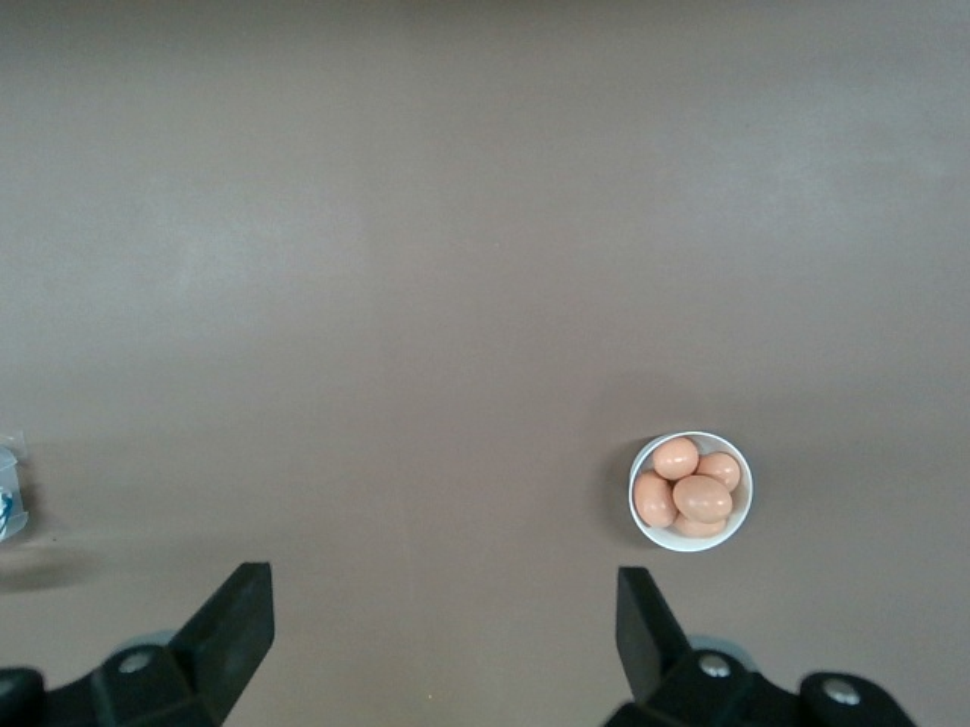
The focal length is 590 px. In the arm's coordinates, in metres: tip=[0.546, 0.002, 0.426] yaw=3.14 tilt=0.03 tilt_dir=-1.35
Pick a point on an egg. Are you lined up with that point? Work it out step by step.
Egg: at (702, 499)
Going straight down, the gripper lands at: (476, 387)
Gap right in the picture ≈ 0.205 m
Gap up in the picture ≈ -0.099 m
Picture right, in the arm's axes = (cos(yaw), sin(yaw)) = (cos(3.14), sin(3.14)) = (-1.000, 0.002)
Picture up, in the arm's axes = (-sin(yaw), cos(yaw)) = (-0.002, -1.000)
Move = gap right · picture right + gap up · picture up = 0.205 · (-1.000, 0.002) + (-0.099) · (-0.002, -1.000) = (-0.205, 0.099) m
Goal = tip + move = (0.546, 0.002) + (-0.205, 0.099) = (0.341, 0.101) m
Length of the move = √((-0.205)² + 0.099²) = 0.228 m
Lined up (within 0.02 m)? 0.228 ≥ 0.02, so no
